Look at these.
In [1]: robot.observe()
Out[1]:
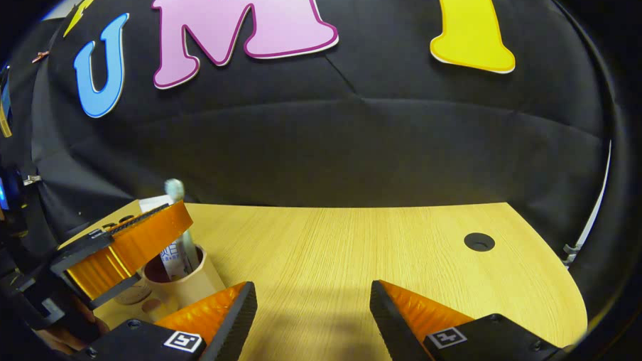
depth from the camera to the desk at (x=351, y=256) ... 0.306 m
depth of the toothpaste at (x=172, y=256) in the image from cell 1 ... 0.179 m
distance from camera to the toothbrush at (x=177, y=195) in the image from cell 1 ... 0.194 m
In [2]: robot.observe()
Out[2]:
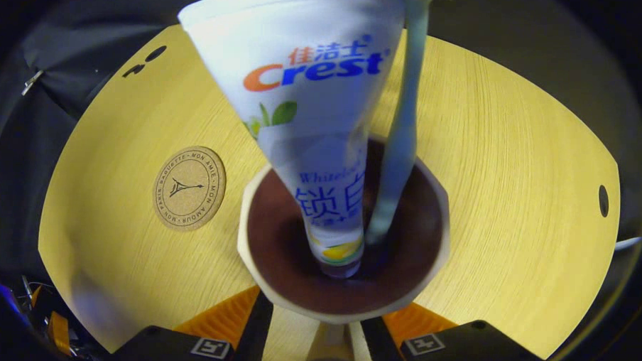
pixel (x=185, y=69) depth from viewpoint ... 0.307 m
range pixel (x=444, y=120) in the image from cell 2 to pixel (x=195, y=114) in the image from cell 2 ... 0.326 m
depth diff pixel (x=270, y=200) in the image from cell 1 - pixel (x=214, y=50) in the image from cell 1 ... 0.179 m
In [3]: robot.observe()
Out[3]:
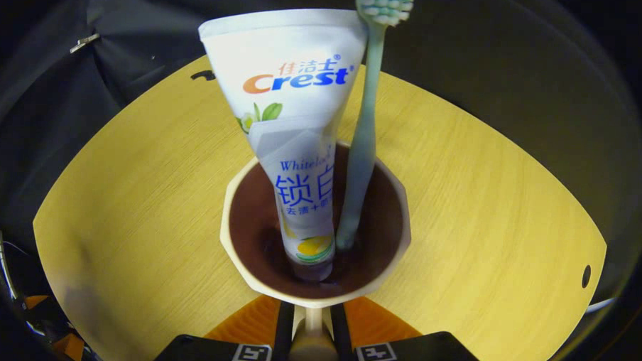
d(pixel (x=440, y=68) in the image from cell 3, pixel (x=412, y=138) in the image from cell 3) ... 0.131 m
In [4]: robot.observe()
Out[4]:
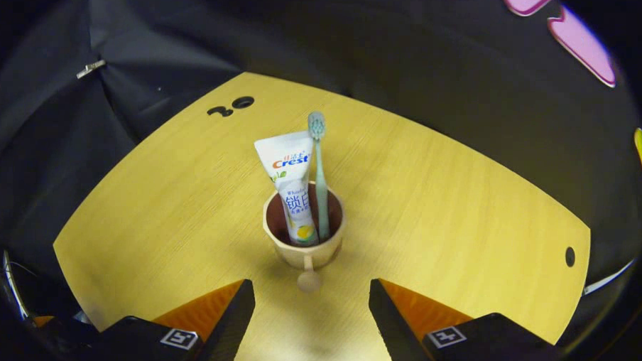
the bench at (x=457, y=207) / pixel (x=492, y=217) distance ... 0.088 m
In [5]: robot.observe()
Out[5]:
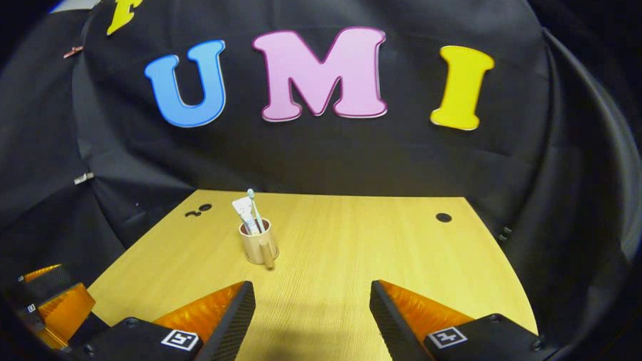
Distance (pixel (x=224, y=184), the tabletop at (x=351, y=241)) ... 0.509 m
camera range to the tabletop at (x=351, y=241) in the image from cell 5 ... 0.658 m
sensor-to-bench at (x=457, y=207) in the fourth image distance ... 0.372 m
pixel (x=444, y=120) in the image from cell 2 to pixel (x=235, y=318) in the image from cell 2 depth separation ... 0.151 m
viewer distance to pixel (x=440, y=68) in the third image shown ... 0.263 m
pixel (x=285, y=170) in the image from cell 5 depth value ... 0.746 m
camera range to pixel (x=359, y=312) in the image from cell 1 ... 0.207 m
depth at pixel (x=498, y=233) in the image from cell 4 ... 0.332 m
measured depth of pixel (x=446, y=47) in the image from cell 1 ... 0.260 m
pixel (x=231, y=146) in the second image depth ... 0.251 m
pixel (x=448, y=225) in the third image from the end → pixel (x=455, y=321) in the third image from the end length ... 0.136 m
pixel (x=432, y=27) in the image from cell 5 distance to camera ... 0.438 m
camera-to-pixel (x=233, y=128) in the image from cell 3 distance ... 0.323 m
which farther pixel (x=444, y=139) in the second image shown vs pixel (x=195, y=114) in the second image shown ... Pixel (x=195, y=114) in the second image shown
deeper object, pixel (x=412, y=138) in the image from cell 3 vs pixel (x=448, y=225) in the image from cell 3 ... Pixel (x=412, y=138) in the image from cell 3
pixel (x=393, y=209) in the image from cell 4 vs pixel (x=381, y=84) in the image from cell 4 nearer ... Pixel (x=393, y=209) in the image from cell 4
